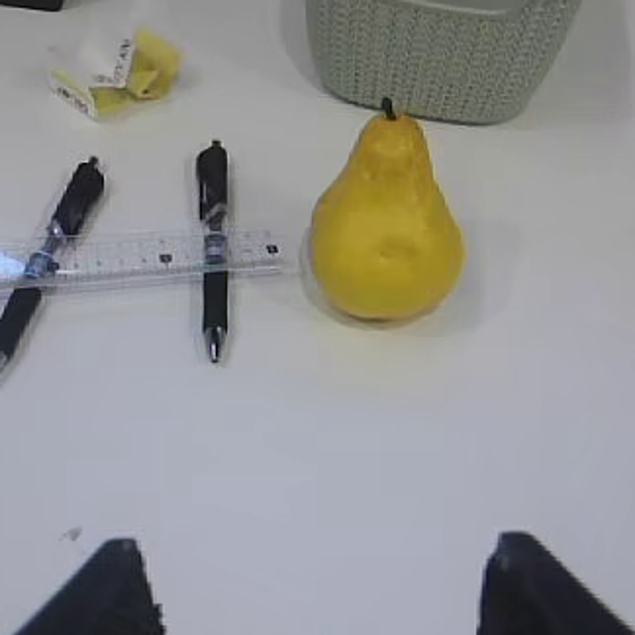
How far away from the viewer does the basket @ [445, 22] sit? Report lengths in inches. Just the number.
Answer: 19.1
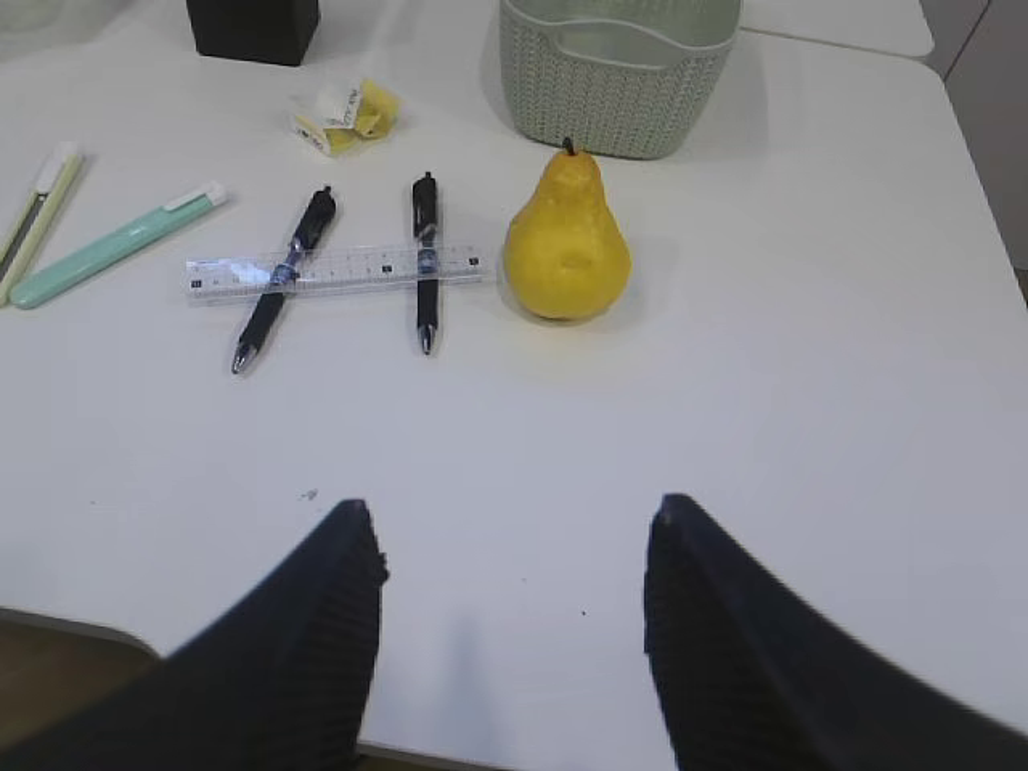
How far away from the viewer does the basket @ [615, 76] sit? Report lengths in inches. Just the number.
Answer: 19.1
